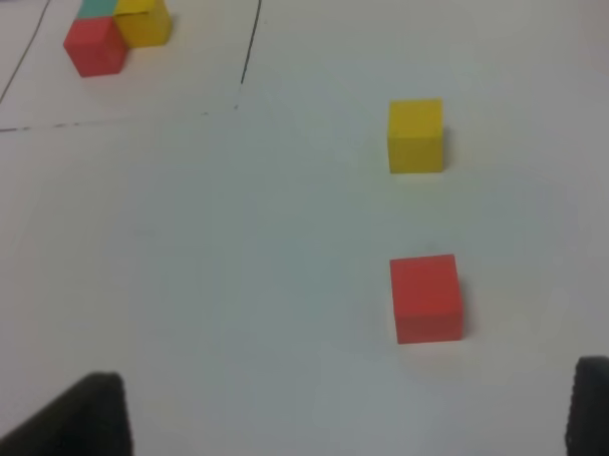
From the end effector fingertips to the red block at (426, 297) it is 10.0 inches.
